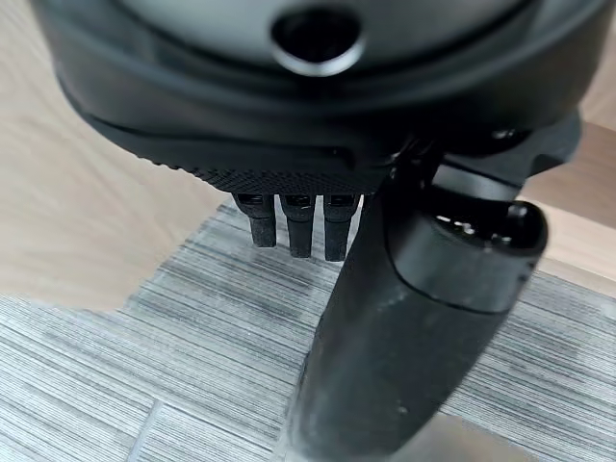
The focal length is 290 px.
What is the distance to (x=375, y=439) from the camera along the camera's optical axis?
0.09 meters

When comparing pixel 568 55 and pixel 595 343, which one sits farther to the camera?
pixel 595 343

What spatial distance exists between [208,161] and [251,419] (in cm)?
58.8

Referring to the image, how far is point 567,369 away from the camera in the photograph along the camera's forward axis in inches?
21.41

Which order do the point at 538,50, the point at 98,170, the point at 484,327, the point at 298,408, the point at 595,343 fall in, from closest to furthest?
the point at 538,50 < the point at 484,327 < the point at 298,408 < the point at 98,170 < the point at 595,343

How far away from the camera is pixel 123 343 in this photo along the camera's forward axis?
57.0 cm

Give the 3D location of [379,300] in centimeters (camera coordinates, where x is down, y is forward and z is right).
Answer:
(1.4, 6.9, 1.4)

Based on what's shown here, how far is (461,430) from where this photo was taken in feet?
0.42

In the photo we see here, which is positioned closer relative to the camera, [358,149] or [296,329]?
[358,149]

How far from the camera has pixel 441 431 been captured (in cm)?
11.6

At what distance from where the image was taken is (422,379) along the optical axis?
2.93 inches

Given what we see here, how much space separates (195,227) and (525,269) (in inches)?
24.60

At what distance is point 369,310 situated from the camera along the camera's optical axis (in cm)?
7.2

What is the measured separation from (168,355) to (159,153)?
0.61 meters

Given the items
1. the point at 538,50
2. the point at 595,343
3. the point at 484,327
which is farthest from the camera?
the point at 595,343

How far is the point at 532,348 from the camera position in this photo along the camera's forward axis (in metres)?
0.55

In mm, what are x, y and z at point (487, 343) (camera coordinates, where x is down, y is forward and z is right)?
(24, 68, 39)

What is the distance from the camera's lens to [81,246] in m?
0.41

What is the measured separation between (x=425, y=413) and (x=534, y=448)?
641 millimetres

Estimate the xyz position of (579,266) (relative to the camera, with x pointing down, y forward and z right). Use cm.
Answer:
(4.5, 52.4, 46.6)

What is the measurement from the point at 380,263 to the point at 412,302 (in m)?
0.01

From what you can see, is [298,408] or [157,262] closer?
[298,408]

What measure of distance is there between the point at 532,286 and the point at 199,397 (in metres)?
0.68
